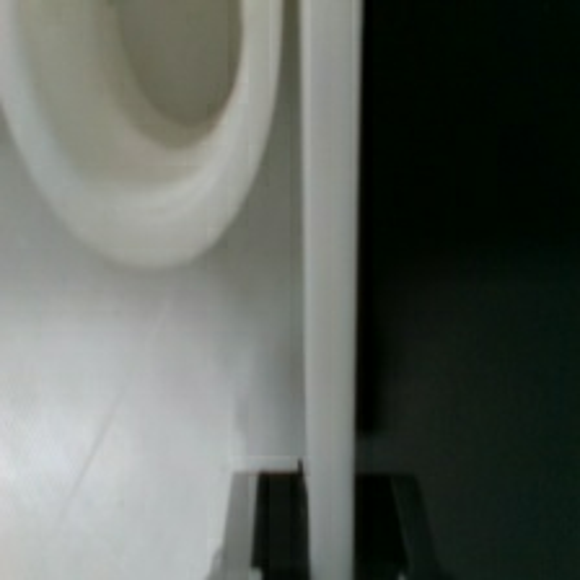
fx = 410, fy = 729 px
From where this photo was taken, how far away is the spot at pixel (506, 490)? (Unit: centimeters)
Approximately 10.2 cm.
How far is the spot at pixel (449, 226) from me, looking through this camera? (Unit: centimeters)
Looks like 8.7 cm.
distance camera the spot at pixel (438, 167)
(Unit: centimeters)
Looks like 8.5 cm.
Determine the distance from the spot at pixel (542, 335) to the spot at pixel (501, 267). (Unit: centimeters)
Close to 1.4 cm.
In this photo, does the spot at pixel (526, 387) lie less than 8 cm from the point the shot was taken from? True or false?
False.
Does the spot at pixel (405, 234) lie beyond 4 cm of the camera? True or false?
True.
